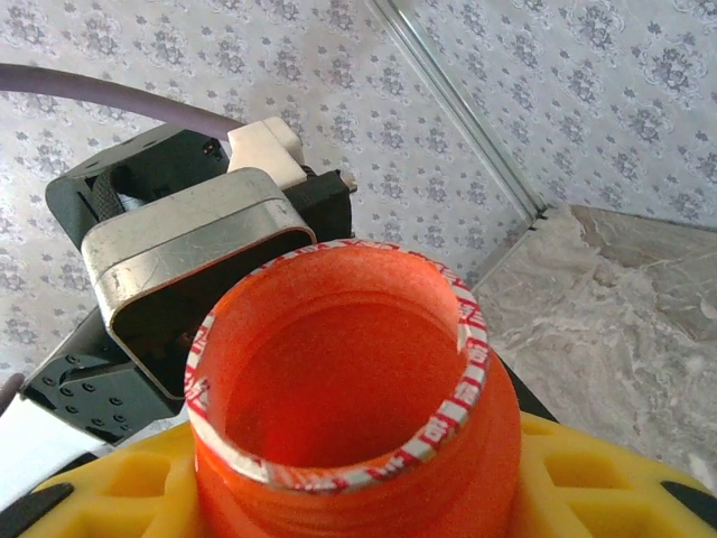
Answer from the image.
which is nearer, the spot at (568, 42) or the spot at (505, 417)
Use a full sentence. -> For the spot at (568, 42) versus the spot at (505, 417), closer to the camera is the spot at (505, 417).
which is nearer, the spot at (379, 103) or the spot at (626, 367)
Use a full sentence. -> For the spot at (379, 103) versus the spot at (626, 367), closer to the camera is the spot at (626, 367).
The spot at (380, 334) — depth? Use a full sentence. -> From the lens, the spot at (380, 334) is about 8.9 cm away.
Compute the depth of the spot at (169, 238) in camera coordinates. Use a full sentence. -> Measured from the camera, the spot at (169, 238) is 8.2 cm away.
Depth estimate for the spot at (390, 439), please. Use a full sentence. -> The depth at the spot at (390, 439) is 10.3 cm.
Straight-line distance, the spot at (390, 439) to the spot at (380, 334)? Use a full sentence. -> Going straight from the spot at (390, 439) to the spot at (380, 334) covers 3.1 cm.
